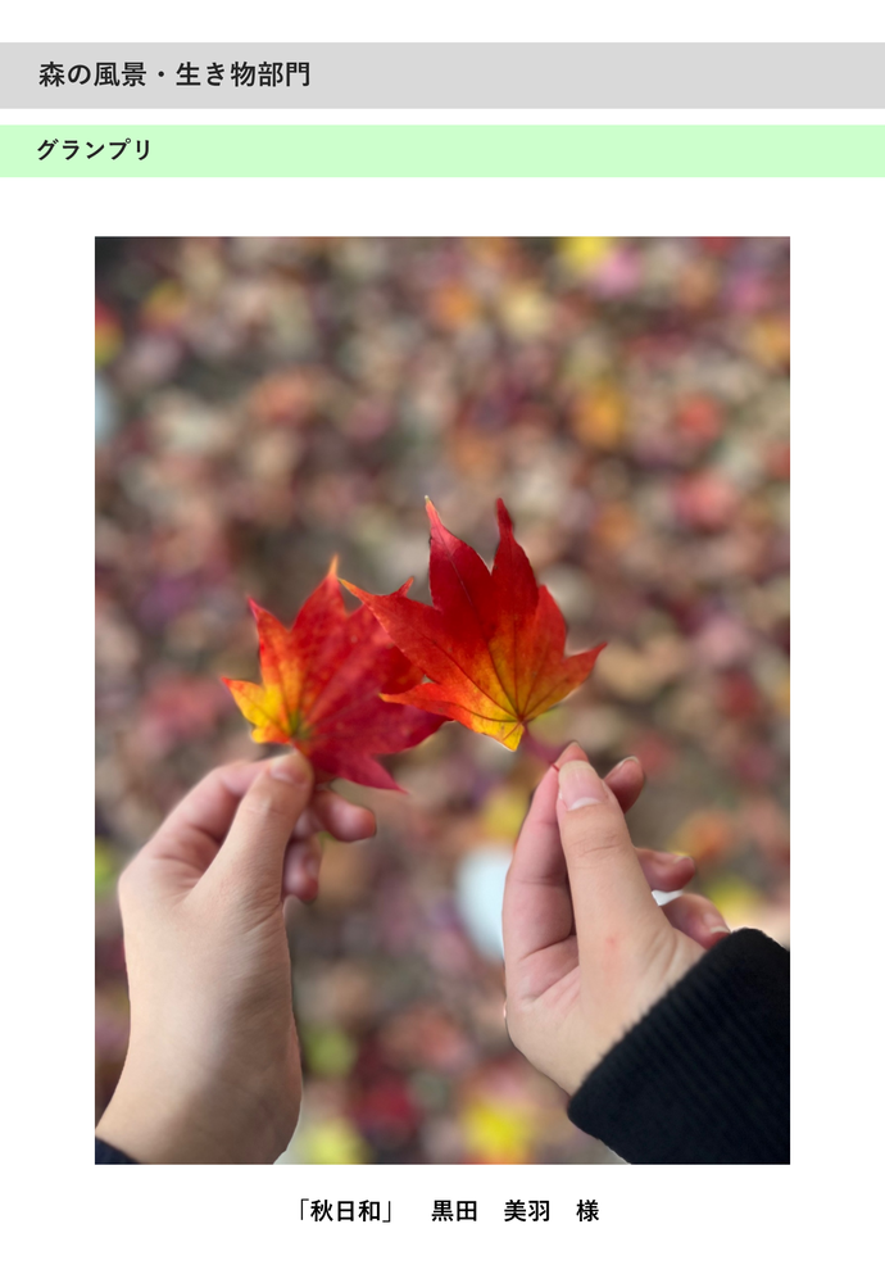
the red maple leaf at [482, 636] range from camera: 36.5 centimeters
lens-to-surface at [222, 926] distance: 39.7 centimeters
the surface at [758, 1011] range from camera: 37.2 centimeters
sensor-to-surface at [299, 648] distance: 39.8 centimeters
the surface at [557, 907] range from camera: 41.1 centimeters
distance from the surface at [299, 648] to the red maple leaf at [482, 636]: 7.0 centimeters
